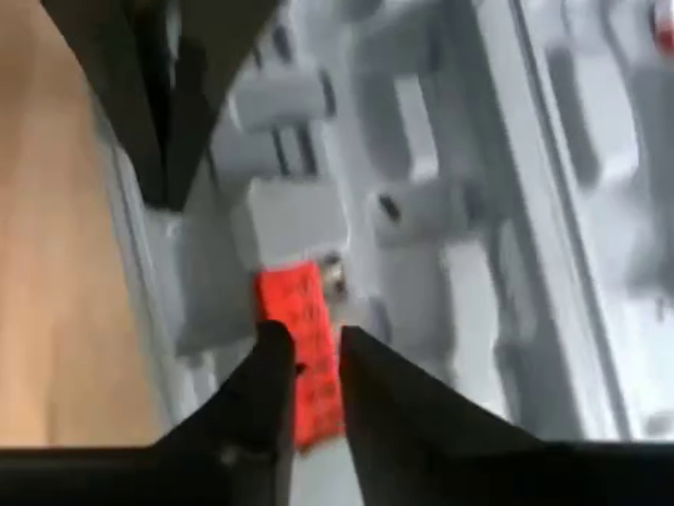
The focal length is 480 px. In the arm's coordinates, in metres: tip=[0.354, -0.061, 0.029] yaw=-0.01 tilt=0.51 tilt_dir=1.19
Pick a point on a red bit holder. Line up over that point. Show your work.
Red bit holder: pixel (287, 287)
Spot straight below the gripper: (281, 341)
Offset right in the picture ~ 0.000 m
Offset up in the picture ~ 0.017 m
Picture right, in the arm's axes = (cos(yaw), sin(yaw)) = (cos(-0.01), sin(-0.01)) = (1.000, -0.010)
Picture up, in the arm's axes = (-sin(yaw), cos(yaw)) = (0.010, 1.000)
Move = offset right * picture right + offset up * picture up = 0.000 * (1.000, -0.010) + 0.017 * (0.010, 1.000) = (0.000, 0.017) m
Goal = tip + move = (0.354, -0.061) + (0.000, 0.017) = (0.354, -0.044) m
Distance to move = sqrt(0.000**2 + 0.017**2) = 0.017 m
Lined up before moving (within 0.02 m)? 0.017 < 0.02, so yes
